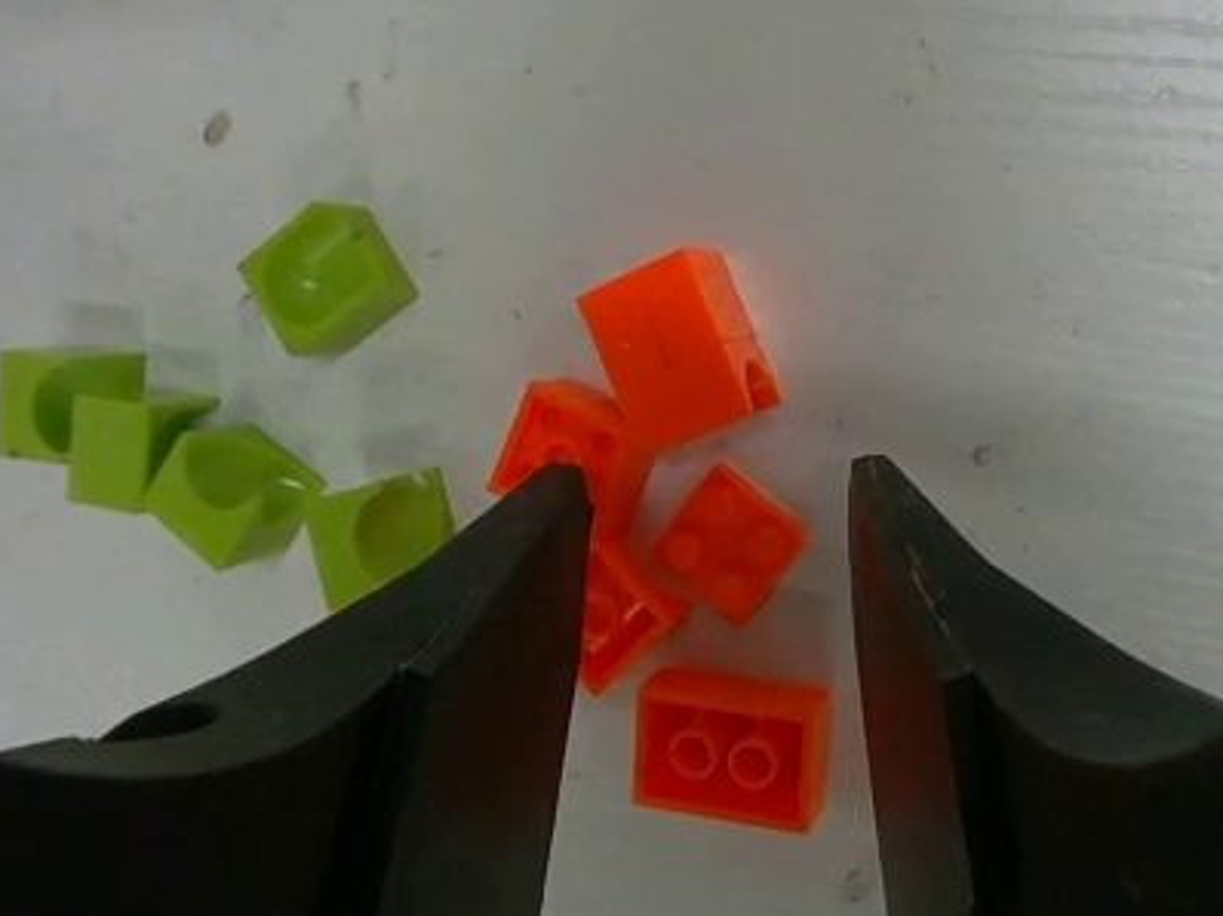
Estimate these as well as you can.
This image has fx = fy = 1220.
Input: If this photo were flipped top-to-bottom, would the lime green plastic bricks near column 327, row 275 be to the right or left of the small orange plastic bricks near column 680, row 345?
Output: left
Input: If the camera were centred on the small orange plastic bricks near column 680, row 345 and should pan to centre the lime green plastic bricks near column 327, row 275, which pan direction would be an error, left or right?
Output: right
